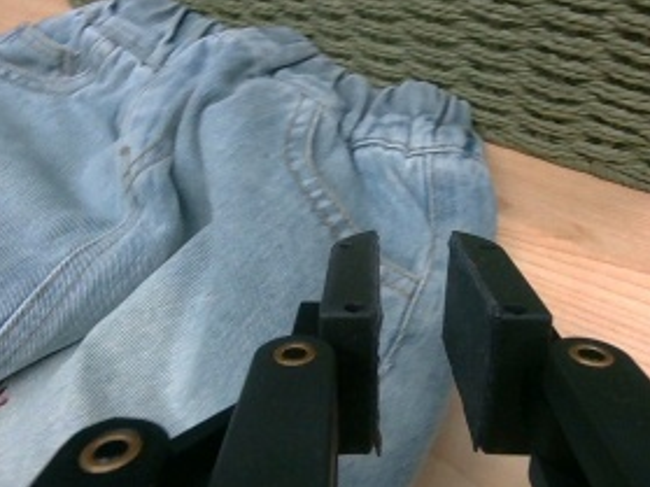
What's the z-distance of pixel (616, 373) from the camera, in cm?
6.4
Compared with pixel (399, 453), is pixel (392, 248) farther from the camera? (yes/no)
Yes.
Depth to pixel (504, 208), please. In cm, please.
21.7
How much distance separates the camera from pixel (192, 315), in cm?
17.4
From the camera's point of view, is pixel (50, 408) more than 9.1 centimetres away? (yes/no)
Yes.
Any idea how far pixel (50, 408) is from pixel (192, 315), in cm?
5.6
